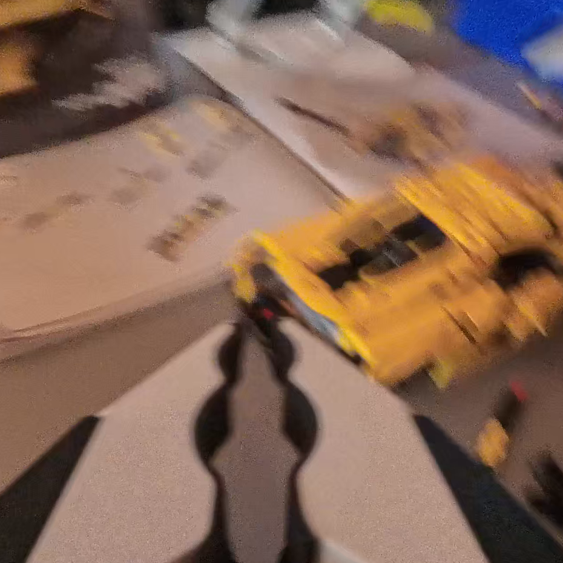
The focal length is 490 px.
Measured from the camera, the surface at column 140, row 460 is 7.9 centimetres away.
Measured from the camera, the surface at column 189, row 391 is 9.8 centimetres away.
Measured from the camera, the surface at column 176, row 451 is 8.2 centimetres away.
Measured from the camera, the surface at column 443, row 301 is 25.9 centimetres away.
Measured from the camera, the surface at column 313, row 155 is 41.6 centimetres away.
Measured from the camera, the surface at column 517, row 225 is 27.9 centimetres away.
